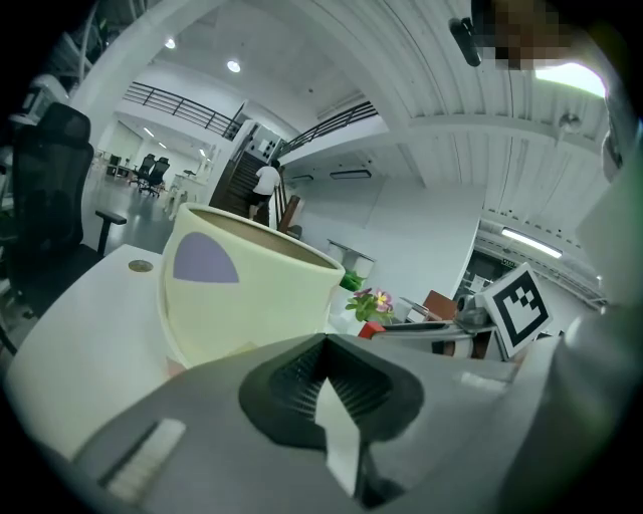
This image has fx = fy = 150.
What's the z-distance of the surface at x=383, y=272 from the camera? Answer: I'd estimate 97.0 in.
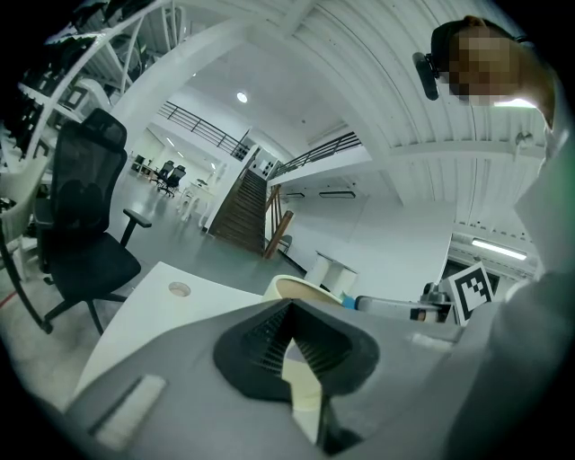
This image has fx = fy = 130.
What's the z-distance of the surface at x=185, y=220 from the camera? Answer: I'd estimate 92.7 in.
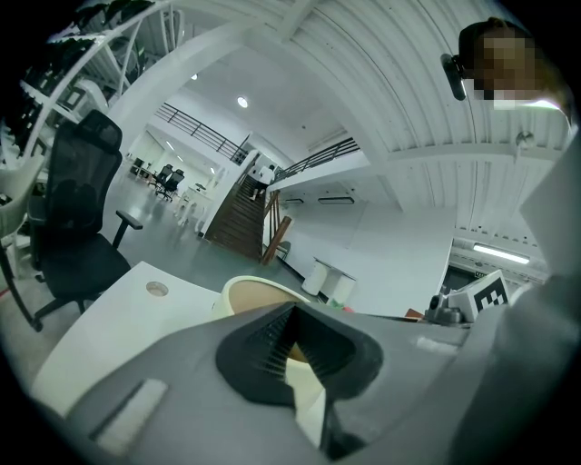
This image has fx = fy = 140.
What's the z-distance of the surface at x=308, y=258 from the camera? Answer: I'd estimate 139.6 in.
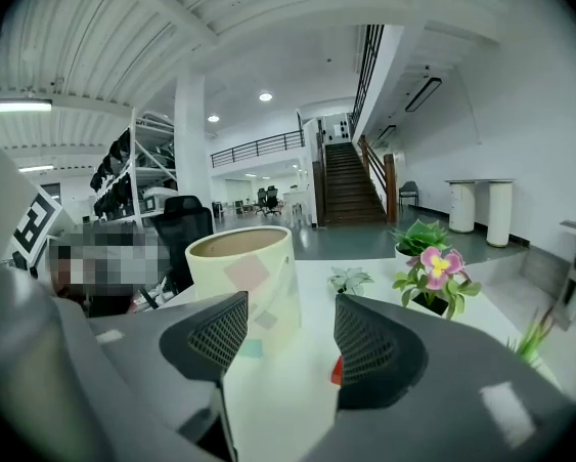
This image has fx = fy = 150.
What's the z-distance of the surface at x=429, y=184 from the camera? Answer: I'd estimate 93.8 in.
